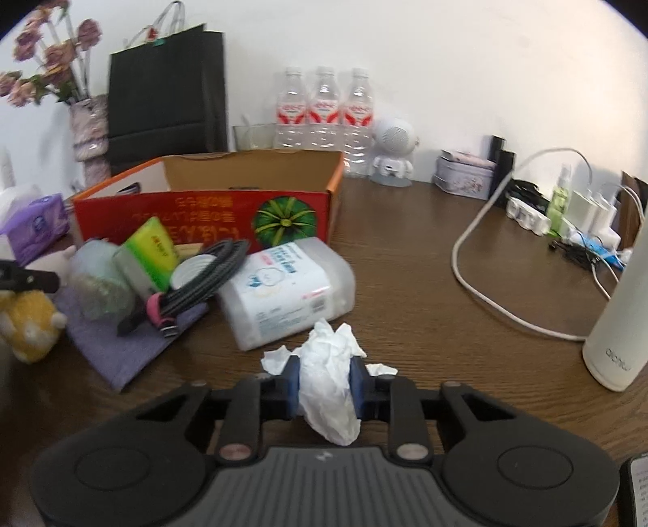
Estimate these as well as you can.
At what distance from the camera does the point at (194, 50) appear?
14.5 inches
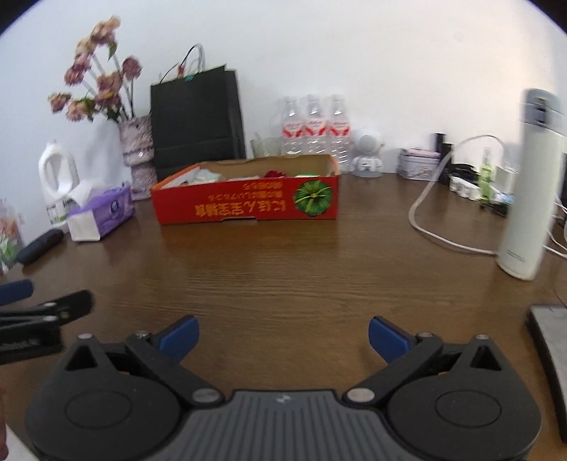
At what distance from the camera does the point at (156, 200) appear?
16.4 inches
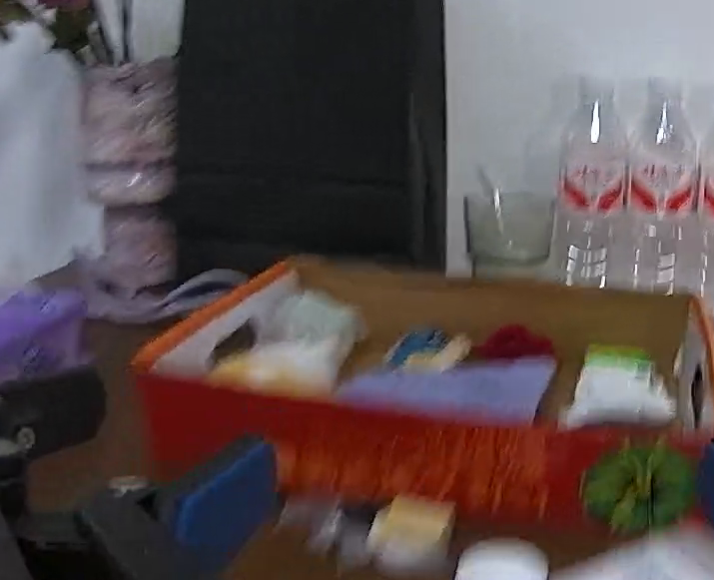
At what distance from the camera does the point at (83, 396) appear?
6.9 inches
